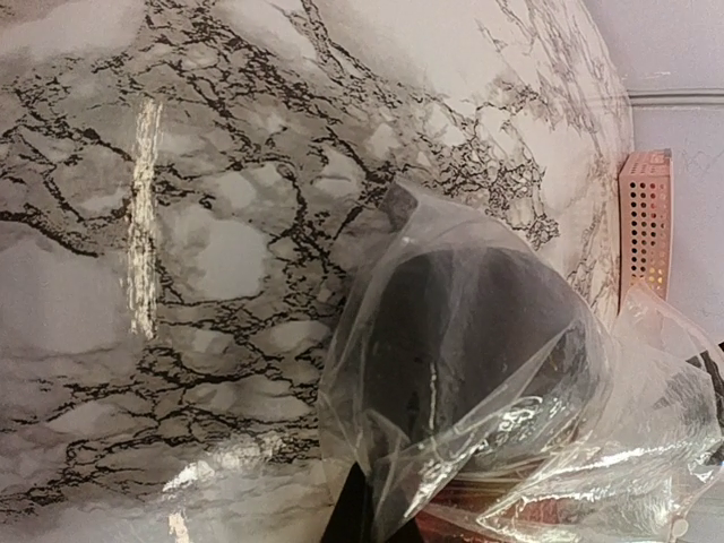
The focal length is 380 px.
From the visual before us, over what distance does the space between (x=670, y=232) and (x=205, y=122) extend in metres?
0.592

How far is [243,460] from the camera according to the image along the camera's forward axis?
10.2 cm

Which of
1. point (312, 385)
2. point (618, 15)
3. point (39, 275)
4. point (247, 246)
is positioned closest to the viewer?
point (39, 275)

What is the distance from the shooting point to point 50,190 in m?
0.061

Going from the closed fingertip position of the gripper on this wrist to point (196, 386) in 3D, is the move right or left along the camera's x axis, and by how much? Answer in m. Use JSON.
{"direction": "left", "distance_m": 0.046}

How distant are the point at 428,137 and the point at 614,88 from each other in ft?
1.795

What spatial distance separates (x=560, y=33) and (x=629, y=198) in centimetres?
30.2

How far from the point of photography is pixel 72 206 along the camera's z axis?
65mm

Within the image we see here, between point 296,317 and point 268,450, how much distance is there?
1.70 inches

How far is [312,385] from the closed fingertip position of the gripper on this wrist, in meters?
0.037

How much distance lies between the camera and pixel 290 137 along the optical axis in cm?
10.3

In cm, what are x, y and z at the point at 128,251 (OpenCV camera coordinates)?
(-5.5, -0.6, 7.6)

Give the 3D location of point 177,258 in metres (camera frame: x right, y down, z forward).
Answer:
(-0.047, -0.005, 0.084)

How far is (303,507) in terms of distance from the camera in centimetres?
12.0

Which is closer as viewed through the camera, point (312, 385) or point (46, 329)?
point (46, 329)

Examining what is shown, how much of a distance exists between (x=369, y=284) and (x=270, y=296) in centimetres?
3.3

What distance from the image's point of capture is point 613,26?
1.342 feet

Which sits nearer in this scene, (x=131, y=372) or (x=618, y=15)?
(x=131, y=372)

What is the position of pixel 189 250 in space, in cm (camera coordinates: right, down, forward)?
(-4.4, -0.7, 8.7)

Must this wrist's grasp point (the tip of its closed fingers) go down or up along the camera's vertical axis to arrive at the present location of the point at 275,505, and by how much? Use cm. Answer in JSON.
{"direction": "down", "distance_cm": 2.3}

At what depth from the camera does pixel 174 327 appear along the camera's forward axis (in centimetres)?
8.6

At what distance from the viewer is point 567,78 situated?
27.8 cm

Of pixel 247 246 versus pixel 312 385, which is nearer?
pixel 247 246

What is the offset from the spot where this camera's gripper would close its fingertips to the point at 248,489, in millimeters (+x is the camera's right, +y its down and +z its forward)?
(-39, 13, 10)

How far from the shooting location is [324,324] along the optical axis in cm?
11.9

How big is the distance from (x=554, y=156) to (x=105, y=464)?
1.005 feet

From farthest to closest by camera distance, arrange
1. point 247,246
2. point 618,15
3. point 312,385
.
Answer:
point 618,15 → point 312,385 → point 247,246
